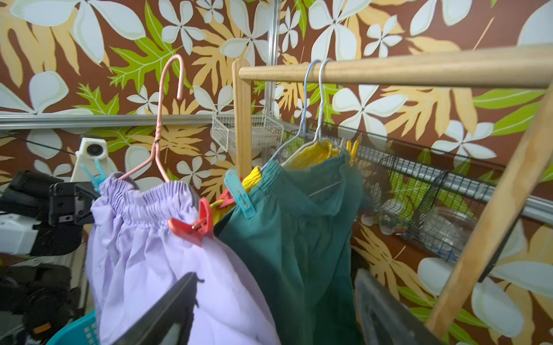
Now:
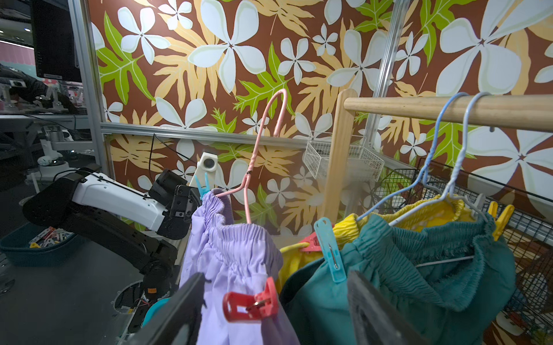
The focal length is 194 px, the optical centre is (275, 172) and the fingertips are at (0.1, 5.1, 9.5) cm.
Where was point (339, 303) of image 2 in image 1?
[254, 231]
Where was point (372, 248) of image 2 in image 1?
[271, 185]
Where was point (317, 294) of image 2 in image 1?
[235, 231]
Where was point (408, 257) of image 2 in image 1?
[300, 188]
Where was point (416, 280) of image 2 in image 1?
[305, 202]
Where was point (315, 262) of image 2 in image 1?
[230, 211]
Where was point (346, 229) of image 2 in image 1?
[253, 179]
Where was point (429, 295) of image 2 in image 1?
[315, 210]
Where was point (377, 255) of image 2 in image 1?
[276, 190]
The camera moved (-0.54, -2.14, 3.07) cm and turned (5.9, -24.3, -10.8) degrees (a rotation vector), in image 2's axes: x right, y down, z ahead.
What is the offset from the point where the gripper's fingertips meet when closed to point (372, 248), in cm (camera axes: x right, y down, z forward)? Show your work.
Match in image 1: (271, 185)
Lens distortion: small, but non-square pixels can throw off triangulation
Depth by eye: about 18.8 cm
Right of the camera: about 9.4 cm
Down from the camera: about 6.9 cm
From the fingertips = (right, down, depth) - fingertips = (9.4, 6.9, 18.8) - (0.1, 5.1, 9.5) = (9.3, 1.8, 9.3) cm
Between the fingers? no
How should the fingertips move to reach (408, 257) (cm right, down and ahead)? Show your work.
Match in image 1: (300, 188)
Lens distortion: small, but non-square pixels can throw off triangulation
Depth by eye: about 25.5 cm
Right of the camera: about 17.6 cm
Down from the camera: about 10.5 cm
From the fingertips = (right, down, depth) - fingertips = (17.6, 10.5, 25.5) - (0.1, 5.1, 9.5) = (17.5, 5.4, 16.0) cm
Between the fingers? no
